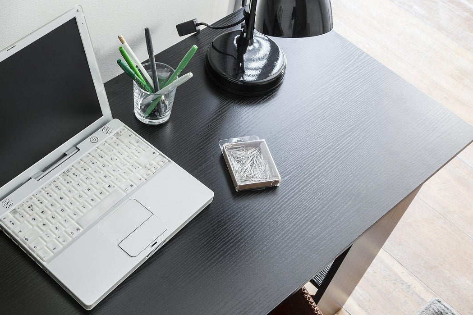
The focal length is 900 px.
The direct distance between the laptop keyboard @ (x=82, y=193) and the black pen @ (x=152, y=59) works out to 26 centimeters.
The Euclidean distance from the box of paper clips @ (x=250, y=163) to the white laptop @ (x=65, y=160) measures 30 centimeters.
The distance from the surface at (x=265, y=66) to the glass cup @ (x=154, y=101) is 22 centimeters.
From the viewpoint of this photo, the box of paper clips @ (x=250, y=163) is 144 centimeters away.
From where the picture was taken, the white laptop @ (x=65, y=160) is about 142 centimeters away.
As far as I can tell, the black pen @ (x=152, y=59) is 146 centimeters from the camera.
Straight-line distance, the surface at (x=381, y=148) to the surface at (x=360, y=128): 5 centimeters.
The distance from the camera to the laptop keyboard @ (x=82, y=193) is 138 centimeters.
